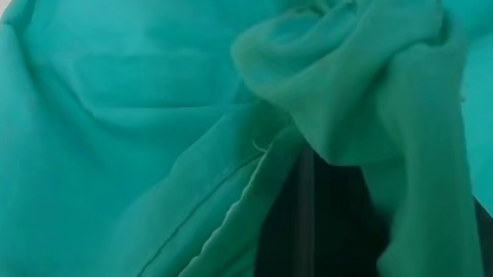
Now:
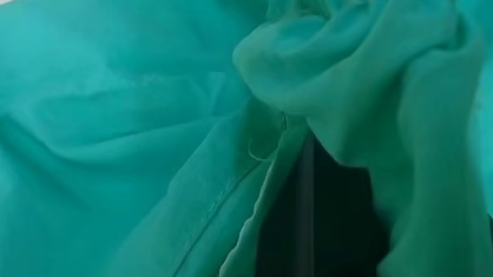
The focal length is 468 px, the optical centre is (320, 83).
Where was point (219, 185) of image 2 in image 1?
moved
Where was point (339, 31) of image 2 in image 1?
moved
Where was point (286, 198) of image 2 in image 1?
on the gripper
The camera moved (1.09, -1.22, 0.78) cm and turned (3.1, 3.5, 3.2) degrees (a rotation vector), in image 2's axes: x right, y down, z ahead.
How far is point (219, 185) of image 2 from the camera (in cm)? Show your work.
Match in image 1: it moved, so can't triangulate
Estimated depth ≈ 9.3 cm
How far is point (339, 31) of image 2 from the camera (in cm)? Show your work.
Match in image 1: it moved, so can't triangulate
Estimated depth ≈ 6.8 cm
